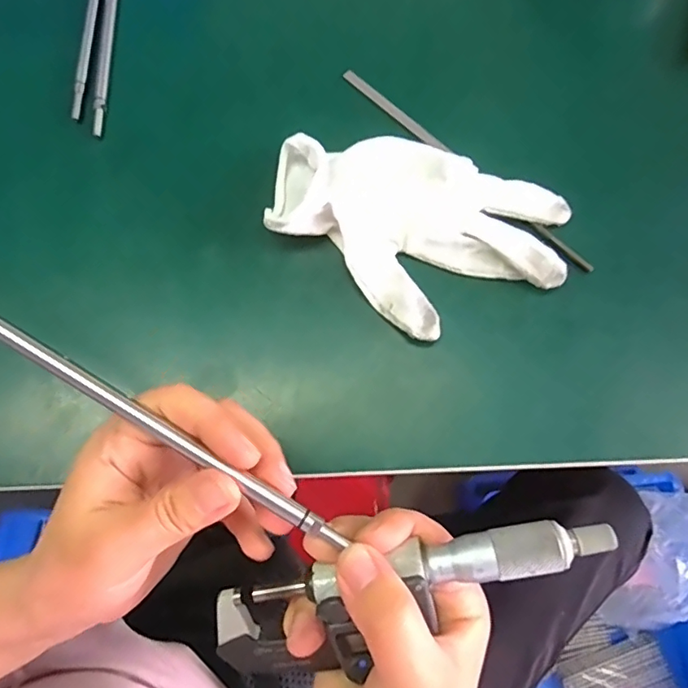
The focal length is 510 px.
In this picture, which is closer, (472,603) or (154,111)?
(472,603)

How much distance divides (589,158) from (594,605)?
375 millimetres

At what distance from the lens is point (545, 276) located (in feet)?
0.92

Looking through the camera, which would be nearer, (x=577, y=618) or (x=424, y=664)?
(x=424, y=664)

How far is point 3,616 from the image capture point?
7.76 inches

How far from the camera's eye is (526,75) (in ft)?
1.24

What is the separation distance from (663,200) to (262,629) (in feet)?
1.18

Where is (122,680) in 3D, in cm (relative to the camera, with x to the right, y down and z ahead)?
(-13.3, 20.2, 30.5)

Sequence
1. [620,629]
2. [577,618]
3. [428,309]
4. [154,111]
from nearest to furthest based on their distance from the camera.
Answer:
[428,309] → [154,111] → [577,618] → [620,629]

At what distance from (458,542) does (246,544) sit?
0.279ft

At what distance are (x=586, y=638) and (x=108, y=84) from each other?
3.022ft

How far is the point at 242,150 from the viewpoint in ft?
1.19

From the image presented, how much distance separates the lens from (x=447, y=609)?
20.6 centimetres

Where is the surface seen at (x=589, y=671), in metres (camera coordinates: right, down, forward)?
(0.364, 0.487, 0.753)

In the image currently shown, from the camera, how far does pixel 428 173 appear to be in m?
0.29

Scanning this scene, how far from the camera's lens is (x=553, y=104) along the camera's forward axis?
376mm

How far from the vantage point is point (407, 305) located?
0.28 m

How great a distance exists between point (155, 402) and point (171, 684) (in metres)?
0.22

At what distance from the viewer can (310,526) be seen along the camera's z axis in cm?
18.8

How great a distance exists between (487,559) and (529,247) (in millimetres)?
172

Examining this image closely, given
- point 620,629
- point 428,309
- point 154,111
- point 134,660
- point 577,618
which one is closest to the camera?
point 428,309

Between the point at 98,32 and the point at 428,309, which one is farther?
the point at 98,32

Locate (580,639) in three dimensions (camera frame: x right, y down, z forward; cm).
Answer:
(36.1, 45.1, 77.4)
